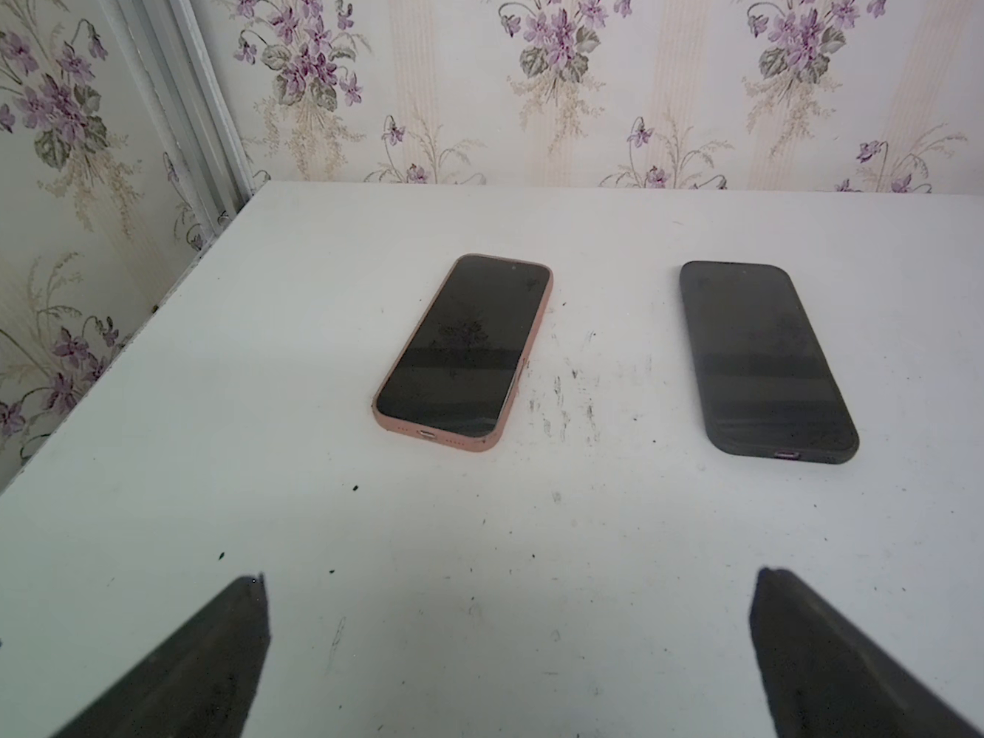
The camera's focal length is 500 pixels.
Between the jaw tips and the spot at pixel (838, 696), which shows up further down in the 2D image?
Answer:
The spot at pixel (838, 696).
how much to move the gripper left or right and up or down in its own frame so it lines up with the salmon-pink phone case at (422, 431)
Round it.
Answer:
5 cm to the left, then 8 cm down.
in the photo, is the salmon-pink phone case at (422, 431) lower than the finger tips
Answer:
No.
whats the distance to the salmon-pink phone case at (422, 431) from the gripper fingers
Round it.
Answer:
18 cm.
